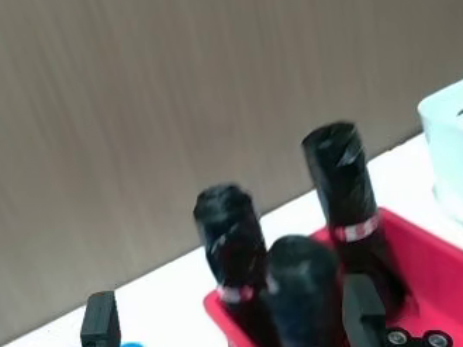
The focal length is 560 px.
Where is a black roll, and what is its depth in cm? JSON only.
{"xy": [335, 152], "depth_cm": 38.8}
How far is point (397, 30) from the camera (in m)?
0.649
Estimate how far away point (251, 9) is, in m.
0.557
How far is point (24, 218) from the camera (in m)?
0.504
